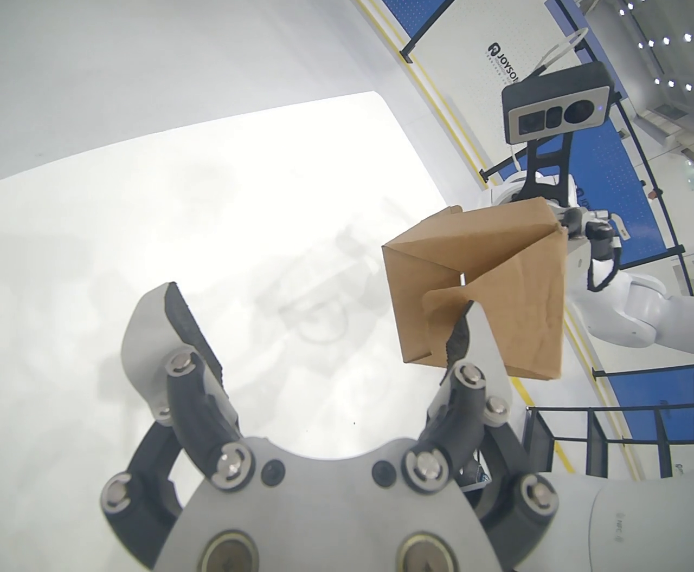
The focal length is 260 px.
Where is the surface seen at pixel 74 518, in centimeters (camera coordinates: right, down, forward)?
(-18.1, 16.0, 15.7)

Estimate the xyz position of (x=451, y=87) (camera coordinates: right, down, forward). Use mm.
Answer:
(1132, -1911, 2332)

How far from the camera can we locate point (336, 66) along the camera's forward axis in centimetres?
166.6

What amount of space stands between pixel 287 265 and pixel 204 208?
113 mm

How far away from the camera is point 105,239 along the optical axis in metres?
0.22

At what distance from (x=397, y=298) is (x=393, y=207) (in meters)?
0.39

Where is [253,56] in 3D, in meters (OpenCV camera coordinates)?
(-0.398, -1.195, 1.258)

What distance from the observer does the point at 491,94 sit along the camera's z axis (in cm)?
218.3

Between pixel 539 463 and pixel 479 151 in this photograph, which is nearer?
pixel 539 463

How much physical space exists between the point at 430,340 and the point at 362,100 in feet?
1.90

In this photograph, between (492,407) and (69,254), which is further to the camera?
(69,254)

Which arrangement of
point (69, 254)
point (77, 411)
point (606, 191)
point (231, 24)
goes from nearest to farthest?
point (77, 411), point (69, 254), point (231, 24), point (606, 191)

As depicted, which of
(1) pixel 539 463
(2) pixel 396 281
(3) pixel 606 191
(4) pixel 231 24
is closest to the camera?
(2) pixel 396 281

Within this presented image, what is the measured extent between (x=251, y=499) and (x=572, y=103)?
0.869 feet

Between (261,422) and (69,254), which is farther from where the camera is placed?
(261,422)

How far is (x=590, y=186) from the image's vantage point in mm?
2137

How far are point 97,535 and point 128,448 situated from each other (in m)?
0.06

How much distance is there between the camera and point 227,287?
27.4 cm

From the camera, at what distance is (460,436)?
64 millimetres

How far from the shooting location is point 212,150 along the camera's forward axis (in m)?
0.30

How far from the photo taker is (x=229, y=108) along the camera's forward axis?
1.09m

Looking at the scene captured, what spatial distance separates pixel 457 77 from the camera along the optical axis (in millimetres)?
2260

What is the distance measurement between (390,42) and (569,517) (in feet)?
11.11
